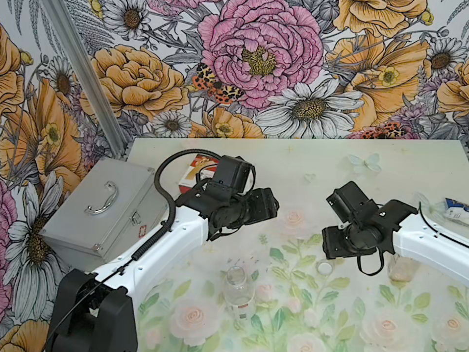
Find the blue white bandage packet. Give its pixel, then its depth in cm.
(453, 209), 104.1 cm
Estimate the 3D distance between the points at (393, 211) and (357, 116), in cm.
63.2
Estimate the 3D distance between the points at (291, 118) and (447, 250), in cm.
76.8
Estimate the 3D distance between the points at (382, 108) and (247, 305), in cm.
73.5
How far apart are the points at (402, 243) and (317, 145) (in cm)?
72.1
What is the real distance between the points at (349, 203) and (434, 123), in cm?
70.6
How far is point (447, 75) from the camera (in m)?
1.086
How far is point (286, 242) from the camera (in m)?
1.007
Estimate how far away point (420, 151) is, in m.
1.252
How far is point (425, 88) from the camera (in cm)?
111.8
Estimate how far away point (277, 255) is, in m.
0.980
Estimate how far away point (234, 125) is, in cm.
123.0
